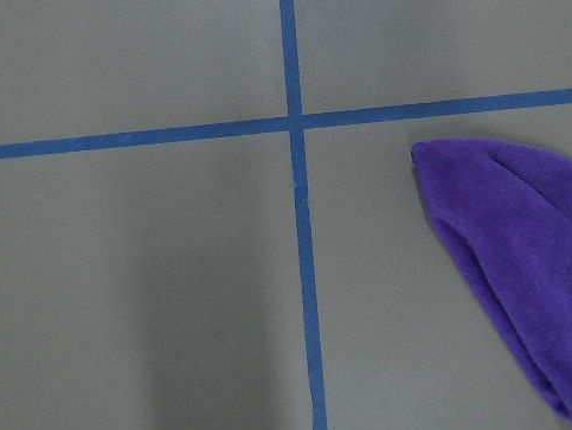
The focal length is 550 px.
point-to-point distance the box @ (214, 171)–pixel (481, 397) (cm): no box in view
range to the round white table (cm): round white table not visible
purple towel position in the image: (547, 281)
3D dist pixel (429, 81) to pixel (352, 1) (cm): 7.6
